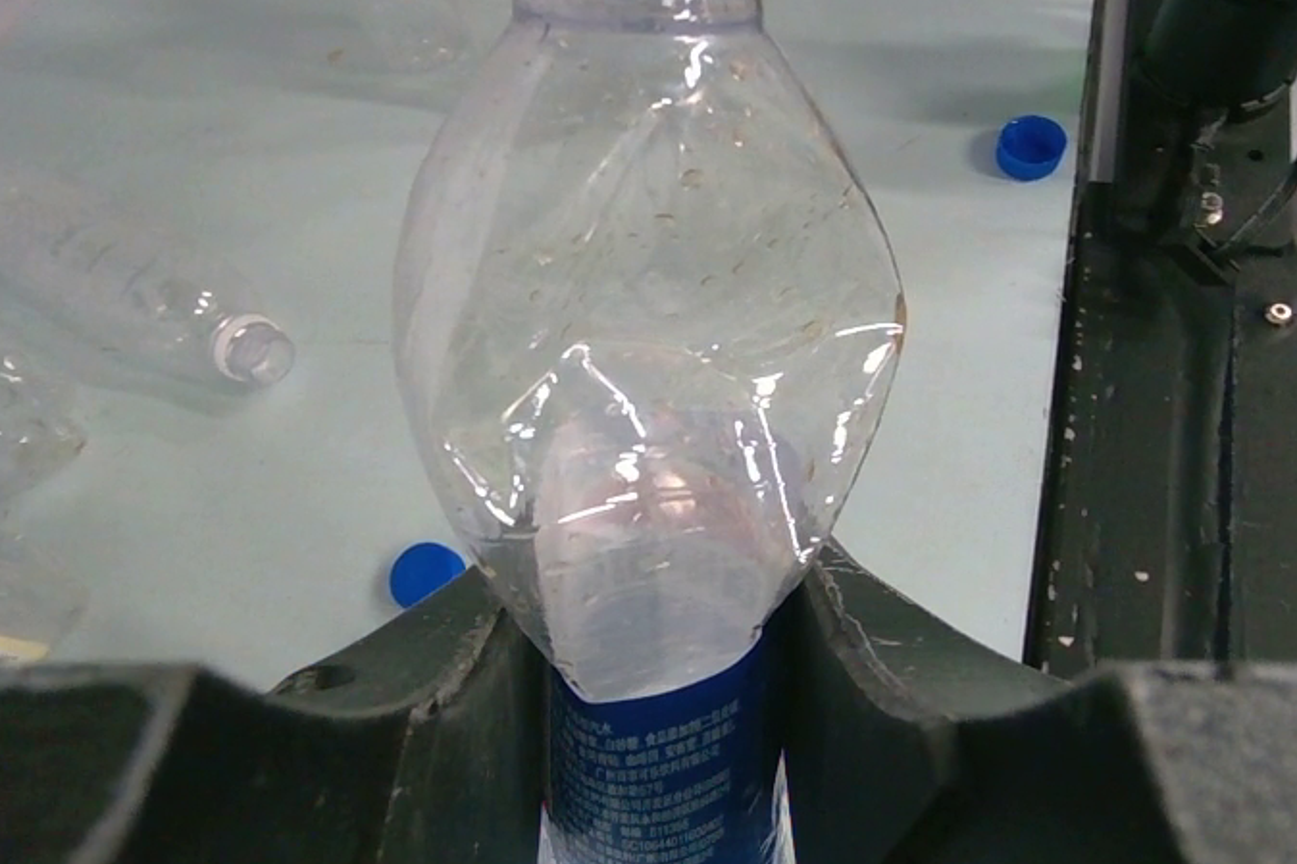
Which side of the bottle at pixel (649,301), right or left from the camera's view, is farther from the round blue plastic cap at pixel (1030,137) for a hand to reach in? left
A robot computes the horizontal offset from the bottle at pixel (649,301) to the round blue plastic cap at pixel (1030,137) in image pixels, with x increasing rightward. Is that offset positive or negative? positive
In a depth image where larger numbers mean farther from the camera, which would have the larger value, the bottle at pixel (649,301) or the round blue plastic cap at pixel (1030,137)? the round blue plastic cap
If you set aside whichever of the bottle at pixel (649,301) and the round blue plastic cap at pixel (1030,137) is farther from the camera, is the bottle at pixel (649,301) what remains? yes
